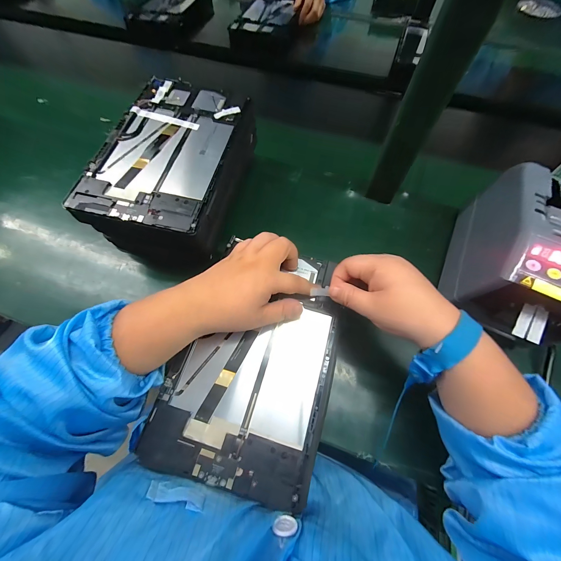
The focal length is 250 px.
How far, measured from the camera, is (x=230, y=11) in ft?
3.017

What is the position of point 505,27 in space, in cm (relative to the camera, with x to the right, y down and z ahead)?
(72.9, -82.1, 82.5)

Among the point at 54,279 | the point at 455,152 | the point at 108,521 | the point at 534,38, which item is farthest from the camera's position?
the point at 455,152

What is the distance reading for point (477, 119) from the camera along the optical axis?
100.9 centimetres

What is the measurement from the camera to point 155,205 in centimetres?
27.4

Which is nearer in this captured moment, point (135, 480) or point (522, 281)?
point (135, 480)

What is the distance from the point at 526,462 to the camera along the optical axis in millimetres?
169

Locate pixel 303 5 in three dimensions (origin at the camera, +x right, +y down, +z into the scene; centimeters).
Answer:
(5.9, -72.3, 66.9)

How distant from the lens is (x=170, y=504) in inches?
7.00

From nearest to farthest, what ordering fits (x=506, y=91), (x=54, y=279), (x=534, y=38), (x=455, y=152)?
(x=54, y=279) < (x=534, y=38) < (x=506, y=91) < (x=455, y=152)

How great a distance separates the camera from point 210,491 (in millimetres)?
203

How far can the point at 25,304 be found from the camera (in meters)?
0.333

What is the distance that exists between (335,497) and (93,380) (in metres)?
0.240

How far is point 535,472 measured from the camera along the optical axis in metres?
0.174

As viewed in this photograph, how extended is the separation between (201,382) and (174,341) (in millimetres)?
51

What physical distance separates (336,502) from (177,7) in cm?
111.6

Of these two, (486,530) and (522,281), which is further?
(522,281)

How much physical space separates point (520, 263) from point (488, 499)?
0.186m

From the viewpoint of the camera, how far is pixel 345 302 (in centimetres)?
24.1

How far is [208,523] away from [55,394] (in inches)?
5.51

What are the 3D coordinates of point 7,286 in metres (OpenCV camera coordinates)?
(-0.363, 0.008, 0.339)

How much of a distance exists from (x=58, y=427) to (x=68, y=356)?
0.160 ft

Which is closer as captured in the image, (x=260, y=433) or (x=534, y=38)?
(x=260, y=433)
